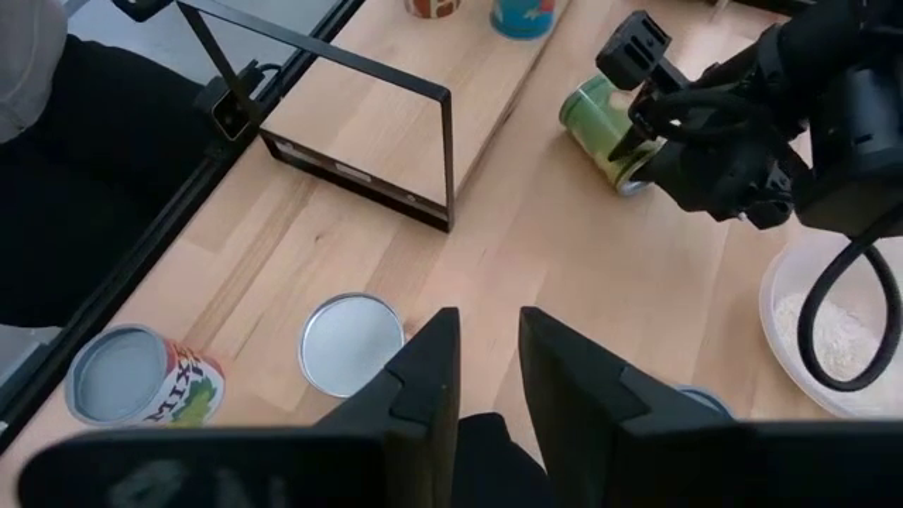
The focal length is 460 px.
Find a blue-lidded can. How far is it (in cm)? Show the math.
Location: (528, 21)
Edges: (491, 19), (553, 19)
Size in the image = 553 − 491 = 62 px
Physical size ≈ 6.2 cm
Depth = focal length × physical size / size in the image = 460 × 6.2 / 62 = 46.0 cm
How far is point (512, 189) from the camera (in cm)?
44.9
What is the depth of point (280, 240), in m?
0.429
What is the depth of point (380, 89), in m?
0.444
